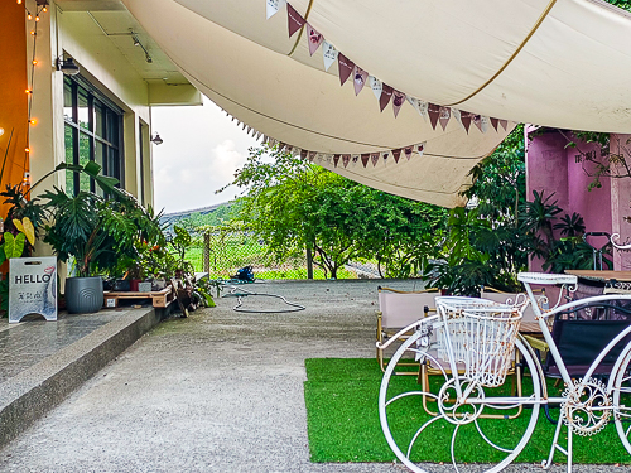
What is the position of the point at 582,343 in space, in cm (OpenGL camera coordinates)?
(108, -43, -286)

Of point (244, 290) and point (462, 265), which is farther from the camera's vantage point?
point (244, 290)

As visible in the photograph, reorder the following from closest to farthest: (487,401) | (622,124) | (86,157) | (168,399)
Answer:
(487,401) → (622,124) → (168,399) → (86,157)

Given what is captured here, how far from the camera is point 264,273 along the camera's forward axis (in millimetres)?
12431

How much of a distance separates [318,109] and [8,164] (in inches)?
150

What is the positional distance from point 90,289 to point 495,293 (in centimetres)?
389

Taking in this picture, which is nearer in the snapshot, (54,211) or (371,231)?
(54,211)

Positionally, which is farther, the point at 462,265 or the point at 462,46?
the point at 462,265

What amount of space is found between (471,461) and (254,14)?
2.09 meters

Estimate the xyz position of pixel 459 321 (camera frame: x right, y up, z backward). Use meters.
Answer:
(0.51, -0.30, -2.51)

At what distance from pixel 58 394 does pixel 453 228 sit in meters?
3.65

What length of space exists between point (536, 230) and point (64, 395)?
4289 mm

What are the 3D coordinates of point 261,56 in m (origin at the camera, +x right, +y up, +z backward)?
(-0.33, 1.13, -4.42)

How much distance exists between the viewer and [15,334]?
5300 millimetres

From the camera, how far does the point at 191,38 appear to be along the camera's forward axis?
460cm

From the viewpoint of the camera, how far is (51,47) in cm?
732

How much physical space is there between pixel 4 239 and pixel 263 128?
2.75m

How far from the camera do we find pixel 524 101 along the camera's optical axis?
318cm

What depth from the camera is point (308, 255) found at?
12085 millimetres

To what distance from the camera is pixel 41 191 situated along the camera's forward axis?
720 cm

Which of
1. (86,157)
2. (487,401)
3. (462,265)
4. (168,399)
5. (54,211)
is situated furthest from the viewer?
(86,157)

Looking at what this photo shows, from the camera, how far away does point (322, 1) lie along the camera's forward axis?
9.07 feet

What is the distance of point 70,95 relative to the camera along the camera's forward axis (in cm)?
831
